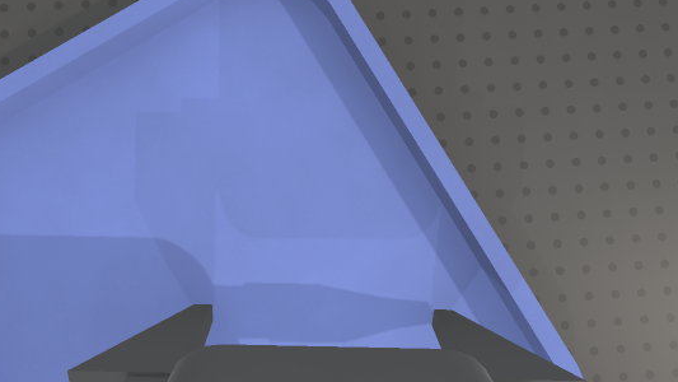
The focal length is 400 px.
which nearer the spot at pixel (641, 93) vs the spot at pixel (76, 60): the spot at pixel (76, 60)
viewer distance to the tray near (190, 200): 157 mm
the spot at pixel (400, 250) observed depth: 164 mm
